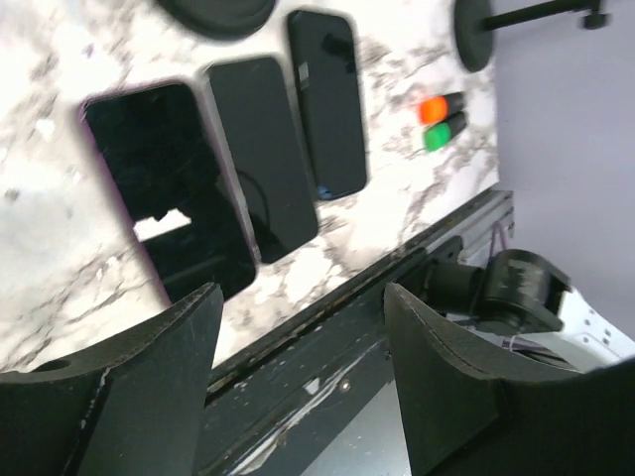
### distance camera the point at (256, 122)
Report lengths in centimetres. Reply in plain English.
The range from the camera to the point at (256, 122) is 27.3 centimeters.

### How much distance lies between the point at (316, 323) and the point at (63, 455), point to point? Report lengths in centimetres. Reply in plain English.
The 3D distance between the point at (316, 323) and the point at (63, 455) comes to 30.5 centimeters.

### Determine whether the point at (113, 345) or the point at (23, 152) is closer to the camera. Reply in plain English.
Weighing the point at (113, 345) against the point at (23, 152) for camera distance, the nearer is the point at (113, 345).

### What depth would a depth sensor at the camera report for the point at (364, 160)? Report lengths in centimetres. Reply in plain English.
The point at (364, 160) appears at a camera distance of 36.5 centimeters.

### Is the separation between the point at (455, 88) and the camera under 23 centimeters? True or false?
False

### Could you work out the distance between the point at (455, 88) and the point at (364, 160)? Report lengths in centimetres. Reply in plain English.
A straight line from the point at (455, 88) to the point at (364, 160) would be 24.1 centimeters long.

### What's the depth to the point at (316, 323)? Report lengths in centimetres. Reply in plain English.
In camera coordinates, the point at (316, 323) has a depth of 36.1 centimeters.

